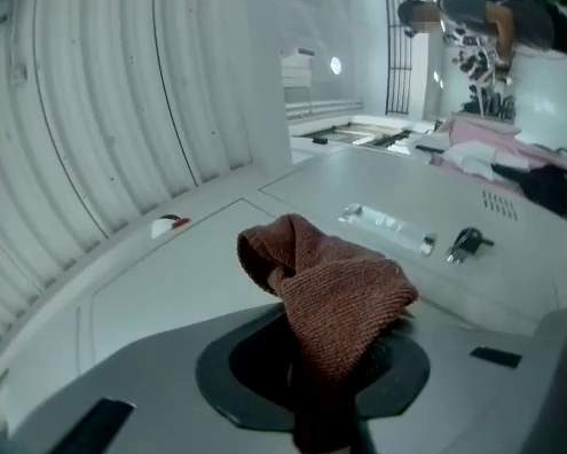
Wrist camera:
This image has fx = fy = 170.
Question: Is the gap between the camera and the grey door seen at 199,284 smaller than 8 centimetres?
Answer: No

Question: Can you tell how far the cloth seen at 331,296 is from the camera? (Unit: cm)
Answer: The cloth seen at 331,296 is at a depth of 6.9 centimetres.

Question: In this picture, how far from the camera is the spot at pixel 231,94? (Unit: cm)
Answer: The spot at pixel 231,94 lies at roughly 105.6 centimetres from the camera.

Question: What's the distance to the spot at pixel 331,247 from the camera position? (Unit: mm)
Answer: The spot at pixel 331,247 is at a depth of 95 millimetres.

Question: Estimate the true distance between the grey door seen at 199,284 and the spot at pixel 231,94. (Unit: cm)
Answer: The distance of the grey door seen at 199,284 from the spot at pixel 231,94 is about 138.7 centimetres.

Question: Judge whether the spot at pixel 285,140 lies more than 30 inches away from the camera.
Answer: Yes

